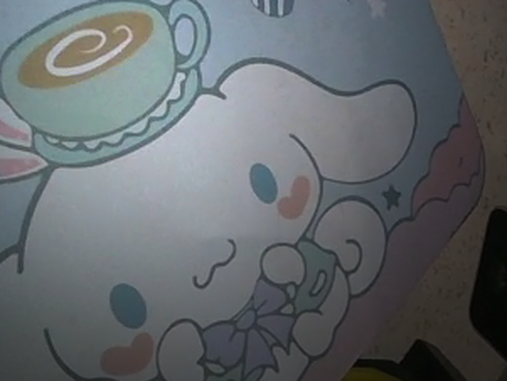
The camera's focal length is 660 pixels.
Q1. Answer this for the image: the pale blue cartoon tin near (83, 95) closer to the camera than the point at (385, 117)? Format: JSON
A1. {"value": true}

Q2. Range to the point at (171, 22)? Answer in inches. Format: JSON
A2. {"value_in": 4.4}

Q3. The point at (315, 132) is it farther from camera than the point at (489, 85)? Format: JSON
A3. {"value": false}

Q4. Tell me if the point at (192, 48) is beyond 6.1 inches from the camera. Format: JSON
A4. {"value": false}

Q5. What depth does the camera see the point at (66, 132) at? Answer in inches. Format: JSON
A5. {"value_in": 3.9}

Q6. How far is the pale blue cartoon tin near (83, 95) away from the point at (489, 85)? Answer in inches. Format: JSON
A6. {"value_in": 9.8}

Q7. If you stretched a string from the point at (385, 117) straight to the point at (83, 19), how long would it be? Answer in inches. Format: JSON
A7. {"value_in": 2.7}

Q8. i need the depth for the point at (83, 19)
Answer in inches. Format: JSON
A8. {"value_in": 4.0}

